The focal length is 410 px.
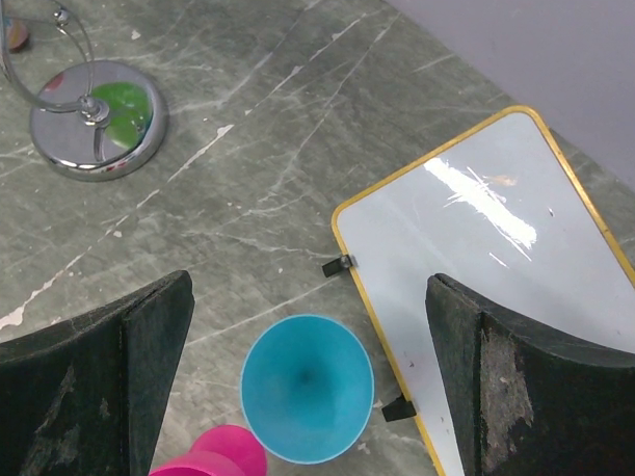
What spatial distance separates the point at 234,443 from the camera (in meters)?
0.382

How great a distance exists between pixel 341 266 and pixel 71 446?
1.093 ft

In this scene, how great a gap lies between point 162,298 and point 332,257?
324 millimetres

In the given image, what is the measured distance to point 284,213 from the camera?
1.475 ft

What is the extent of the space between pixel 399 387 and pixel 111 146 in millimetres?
394

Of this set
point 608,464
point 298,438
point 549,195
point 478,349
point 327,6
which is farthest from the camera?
point 327,6

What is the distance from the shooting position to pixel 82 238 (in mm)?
433

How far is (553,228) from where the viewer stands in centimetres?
32.1

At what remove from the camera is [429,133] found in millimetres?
484

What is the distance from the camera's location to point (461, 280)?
0.356 metres

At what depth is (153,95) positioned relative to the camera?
0.463 m

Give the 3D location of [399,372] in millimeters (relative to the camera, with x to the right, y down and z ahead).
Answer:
(77, 126, 383)

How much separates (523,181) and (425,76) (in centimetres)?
23.6

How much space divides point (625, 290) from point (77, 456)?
13.87 inches

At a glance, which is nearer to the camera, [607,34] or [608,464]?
[608,464]

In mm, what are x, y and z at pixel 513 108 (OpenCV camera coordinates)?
(165, -108, 336)

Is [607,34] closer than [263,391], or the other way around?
[263,391]

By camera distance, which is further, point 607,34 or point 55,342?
point 607,34

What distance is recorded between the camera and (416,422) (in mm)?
396

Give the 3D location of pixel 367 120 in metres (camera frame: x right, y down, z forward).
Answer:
(0.060, -0.141, 0.485)

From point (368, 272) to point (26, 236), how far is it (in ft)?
1.180

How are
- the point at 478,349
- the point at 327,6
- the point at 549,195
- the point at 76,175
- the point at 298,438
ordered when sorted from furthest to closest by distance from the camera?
the point at 327,6, the point at 76,175, the point at 549,195, the point at 298,438, the point at 478,349

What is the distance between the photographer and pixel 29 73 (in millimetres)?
485
